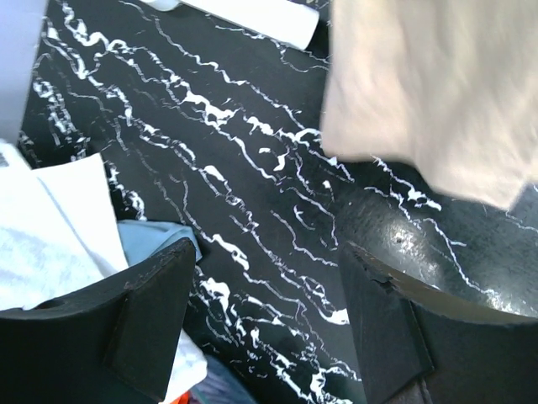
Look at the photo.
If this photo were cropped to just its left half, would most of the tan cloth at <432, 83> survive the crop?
no
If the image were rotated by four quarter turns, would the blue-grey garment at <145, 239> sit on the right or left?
left
